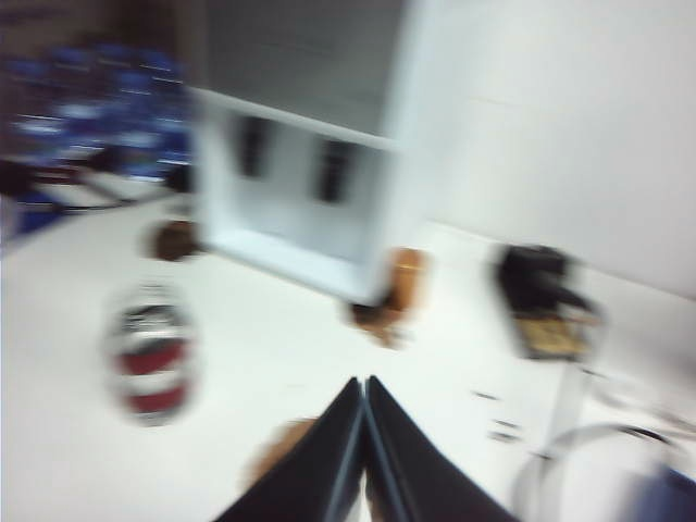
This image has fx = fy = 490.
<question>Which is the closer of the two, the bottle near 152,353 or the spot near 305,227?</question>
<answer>The bottle.</answer>
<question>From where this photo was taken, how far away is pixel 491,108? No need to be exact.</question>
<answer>0.70 m from the camera.</answer>
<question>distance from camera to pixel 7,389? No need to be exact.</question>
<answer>Depth: 0.47 m.</answer>
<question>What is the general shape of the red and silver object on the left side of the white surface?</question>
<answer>Rounded, like a cylinder</answer>
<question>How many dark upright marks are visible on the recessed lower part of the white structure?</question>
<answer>There are two dark upright marks.</answer>
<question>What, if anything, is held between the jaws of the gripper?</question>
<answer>Nothing</answer>
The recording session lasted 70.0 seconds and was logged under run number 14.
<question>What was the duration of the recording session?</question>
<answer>The recording session lasted 70.0 seconds.</answer>
